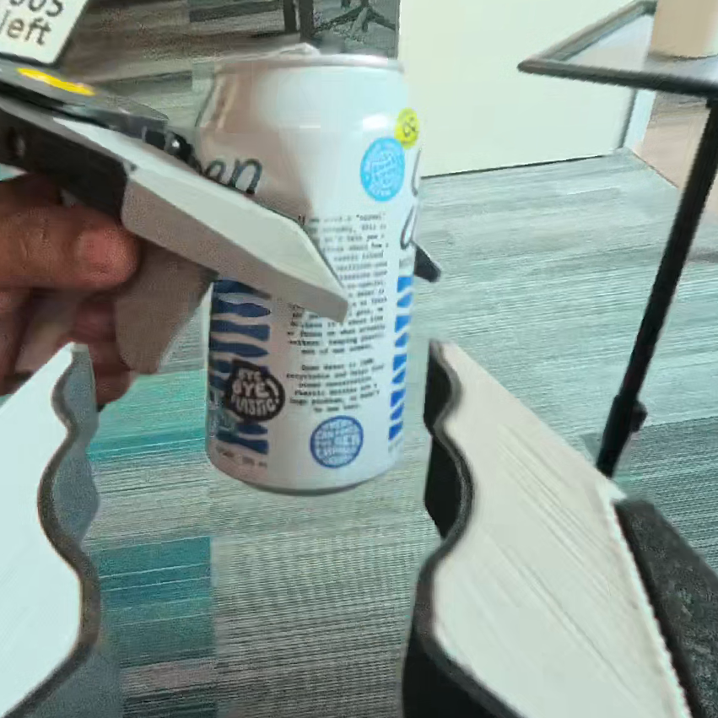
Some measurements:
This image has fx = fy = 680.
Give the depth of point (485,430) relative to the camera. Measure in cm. 11.0 cm.
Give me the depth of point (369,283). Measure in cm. 18.0 cm.
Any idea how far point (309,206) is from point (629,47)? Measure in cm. 67.4 cm.
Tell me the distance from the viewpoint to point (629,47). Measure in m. 0.734 m.
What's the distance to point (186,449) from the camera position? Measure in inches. 66.8 in.
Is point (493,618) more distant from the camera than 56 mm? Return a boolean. True
